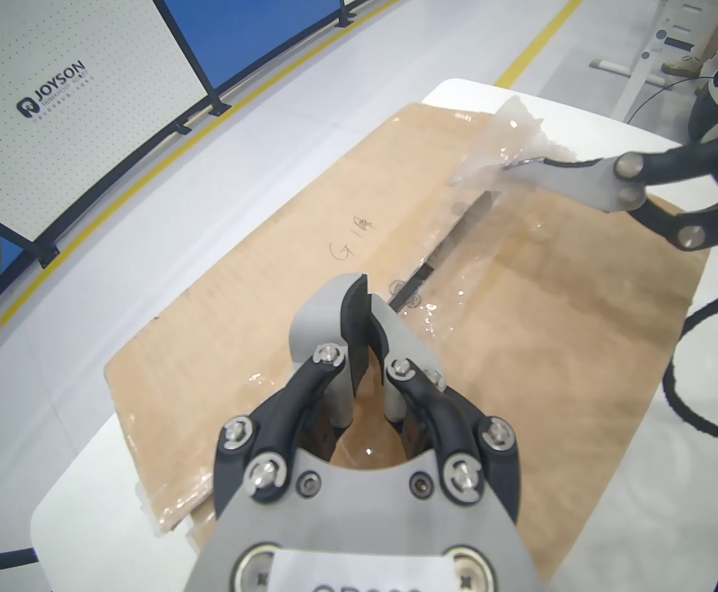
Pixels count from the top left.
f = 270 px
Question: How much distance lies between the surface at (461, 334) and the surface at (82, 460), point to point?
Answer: about 464 millimeters

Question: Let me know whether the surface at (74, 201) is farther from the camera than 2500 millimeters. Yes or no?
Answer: no

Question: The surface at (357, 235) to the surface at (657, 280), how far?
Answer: about 169 millimeters

